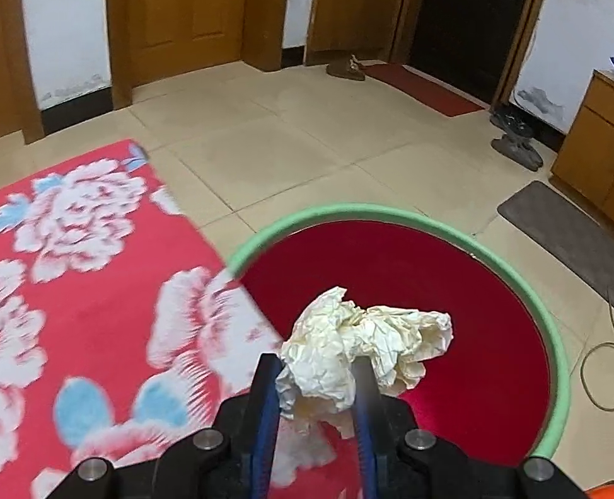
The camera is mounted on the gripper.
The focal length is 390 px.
the point at 81,81 distance from viewpoint (m) ... 1.38
Distance (the point at 72,259, the point at 356,338) (m) ... 0.21
shallower of the point at 356,338 and the point at 268,28 ... point at 356,338
nearer the camera, the point at 195,63 or the point at 429,212 ... point at 429,212
the point at 72,259 depth (from camera) (m) ... 0.22
the point at 14,407 depth from viewpoint (m) ... 0.15
